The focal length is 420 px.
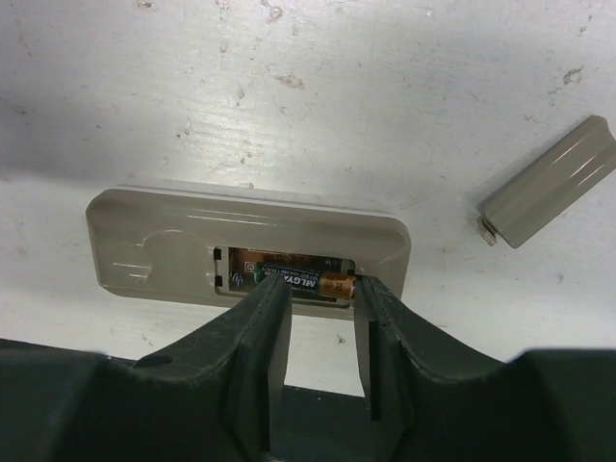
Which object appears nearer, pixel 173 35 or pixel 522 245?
pixel 173 35

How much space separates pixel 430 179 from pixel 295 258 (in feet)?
0.209

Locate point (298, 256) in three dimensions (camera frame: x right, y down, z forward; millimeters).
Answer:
(-3, 10, 168)

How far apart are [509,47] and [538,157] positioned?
4.4cm

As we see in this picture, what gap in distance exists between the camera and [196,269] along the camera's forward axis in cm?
17.1

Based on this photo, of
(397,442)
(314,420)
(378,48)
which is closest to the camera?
(397,442)

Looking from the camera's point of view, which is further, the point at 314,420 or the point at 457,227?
the point at 314,420

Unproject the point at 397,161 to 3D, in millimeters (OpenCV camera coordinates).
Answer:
(36, -28, 166)

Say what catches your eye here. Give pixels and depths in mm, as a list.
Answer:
- loose grey-beige battery cover [551,180]: 157 mm
- remote control [155,245]: 169 mm

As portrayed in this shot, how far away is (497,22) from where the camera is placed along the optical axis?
0.461 feet

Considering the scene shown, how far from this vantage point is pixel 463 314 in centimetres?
19.6

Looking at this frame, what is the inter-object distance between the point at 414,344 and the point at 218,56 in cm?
12.5

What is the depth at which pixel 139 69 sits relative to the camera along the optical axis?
0.160m

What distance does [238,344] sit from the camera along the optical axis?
0.084 metres

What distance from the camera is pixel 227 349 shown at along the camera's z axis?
8.0 centimetres

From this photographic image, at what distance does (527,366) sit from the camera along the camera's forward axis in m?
0.034

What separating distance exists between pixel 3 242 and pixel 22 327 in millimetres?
52

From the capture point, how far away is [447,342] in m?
0.084
